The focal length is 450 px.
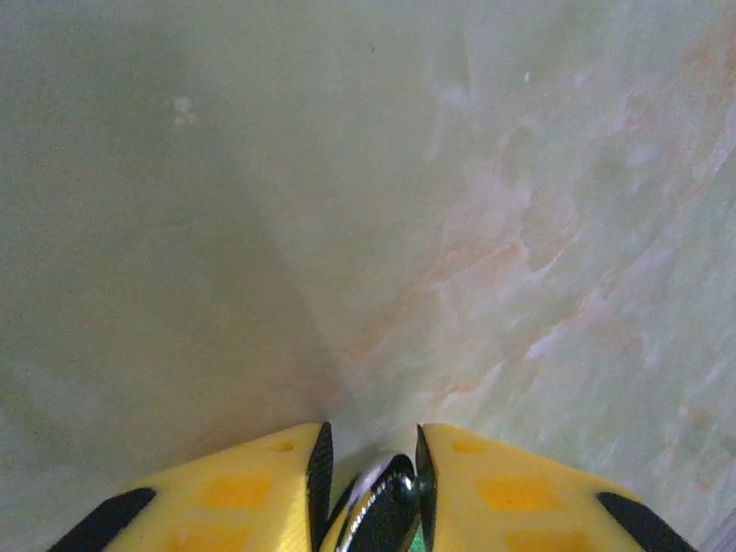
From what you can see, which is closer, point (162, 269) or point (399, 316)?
point (162, 269)

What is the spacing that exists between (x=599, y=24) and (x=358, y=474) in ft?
0.377

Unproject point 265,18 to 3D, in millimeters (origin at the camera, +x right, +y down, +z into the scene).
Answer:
(-15, -36, 63)

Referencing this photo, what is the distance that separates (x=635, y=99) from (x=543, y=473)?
0.099 metres

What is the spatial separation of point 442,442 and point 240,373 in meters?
0.038

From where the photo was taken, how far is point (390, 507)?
0.098 meters

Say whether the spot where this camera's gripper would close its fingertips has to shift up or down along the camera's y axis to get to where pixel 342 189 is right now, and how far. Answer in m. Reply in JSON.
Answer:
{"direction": "up", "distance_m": 0.045}

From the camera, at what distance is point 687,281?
0.168 m

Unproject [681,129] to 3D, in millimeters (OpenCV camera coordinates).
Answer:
(93, -43, 133)

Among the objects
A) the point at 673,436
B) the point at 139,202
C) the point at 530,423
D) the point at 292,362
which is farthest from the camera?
the point at 673,436

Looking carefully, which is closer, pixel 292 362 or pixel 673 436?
pixel 292 362

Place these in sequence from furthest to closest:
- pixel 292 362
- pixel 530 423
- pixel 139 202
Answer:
pixel 530 423 > pixel 292 362 > pixel 139 202

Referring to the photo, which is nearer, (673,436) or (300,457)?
(300,457)

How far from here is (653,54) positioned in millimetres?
114

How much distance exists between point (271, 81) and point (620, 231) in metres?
0.111

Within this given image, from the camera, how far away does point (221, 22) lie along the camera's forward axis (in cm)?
6.1

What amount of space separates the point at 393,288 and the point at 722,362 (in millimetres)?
219

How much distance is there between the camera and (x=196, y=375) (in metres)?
0.074

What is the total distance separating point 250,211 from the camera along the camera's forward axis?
0.071m

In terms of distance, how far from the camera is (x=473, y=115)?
89 millimetres

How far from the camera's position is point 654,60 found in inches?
4.55

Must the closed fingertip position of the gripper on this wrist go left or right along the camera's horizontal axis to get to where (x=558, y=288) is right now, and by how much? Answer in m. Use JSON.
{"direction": "right", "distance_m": 0.051}

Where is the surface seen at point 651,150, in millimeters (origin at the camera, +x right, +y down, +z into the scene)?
(81, -36, 127)

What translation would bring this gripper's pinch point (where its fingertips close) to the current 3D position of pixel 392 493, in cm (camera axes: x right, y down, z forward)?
(0.4, 1.8, 0.4)

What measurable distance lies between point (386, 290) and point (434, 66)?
4.3cm

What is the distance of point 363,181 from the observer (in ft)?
0.263

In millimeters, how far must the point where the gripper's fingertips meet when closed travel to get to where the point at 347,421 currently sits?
6
